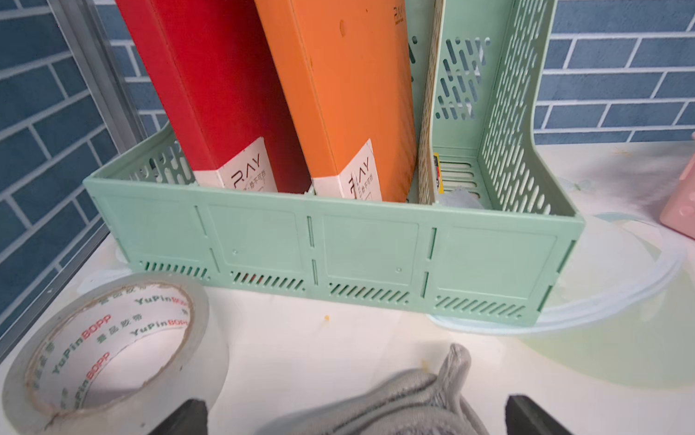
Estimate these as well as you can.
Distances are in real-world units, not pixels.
From the point at (651, 120) to the point at (328, 335) it is sixty centimetres.
The image puts the green file rack at (353, 245) at a depth of twenty-one centimetres.
The range from the camera to the tape roll at (113, 351) is twenty-one centimetres.
